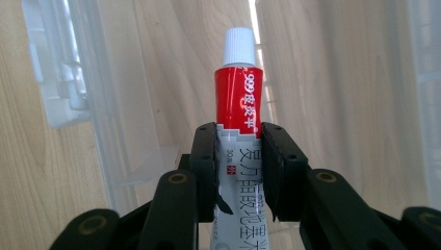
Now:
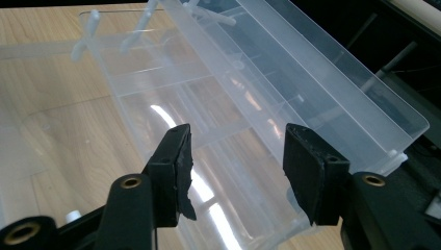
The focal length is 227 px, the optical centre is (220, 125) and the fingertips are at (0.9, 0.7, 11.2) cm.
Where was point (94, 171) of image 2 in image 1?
[215, 16]
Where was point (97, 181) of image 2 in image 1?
[216, 35]
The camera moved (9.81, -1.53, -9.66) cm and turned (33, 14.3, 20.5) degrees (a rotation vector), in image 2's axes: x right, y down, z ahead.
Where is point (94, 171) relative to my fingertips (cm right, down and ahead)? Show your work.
In image 1: (215, 16)
Lens distortion: small
Without the rotation = (215, 16) rotated by (-33, -14.3, -20.5) degrees = (146, 169)
Parallax in x = 146 - 94 = 52 px
Pixels from centre = 146 - 220 = -74 px
Depth = (focal length * move right - pixels from centre * move ahead) / parallax = (227 * 9.81 - (-74) * (-9.66)) / 52 = (2226.87 - 714.84) / 52 = 1512.03 / 52 = 29.1 cm
Right of the camera = (x - centre x) * depth / focal length = (94 - 220) * 29.1 / 227 = -16.2 cm
Down from the camera = (y - centre y) * depth / focal length = (171 - 125) * 29.1 / 227 = 5.9 cm
From the fingertips = (right, down, depth) - fingertips = (-16.2, 5.9, 29.1) - (0.9, 0.7, 11.2) = (-17.1, 5.2, 17.9) cm
Between the fingers? no
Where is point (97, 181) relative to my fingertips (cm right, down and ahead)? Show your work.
In image 1: (216, 35)
Lens distortion: small
Without the rotation = (216, 35) rotated by (-33, -14.3, -20.5) degrees = (151, 185)
Parallax in x = 151 - 97 = 54 px
Pixels from centre = 151 - 220 = -69 px
Depth = (focal length * move right - pixels from centre * move ahead) / parallax = (227 * 9.81 - (-69) * (-9.66)) / 54 = (2226.87 - 666.54) / 54 = 1560.33 / 54 = 28.9 cm
Right of the camera ≈ -15.8 cm
Down from the camera ≈ 7.3 cm
From the fingertips = (right, down, depth) - fingertips = (-15.8, 7.3, 28.9) - (0.9, 0.7, 11.2) = (-16.7, 6.6, 17.7) cm
Between the fingers? no
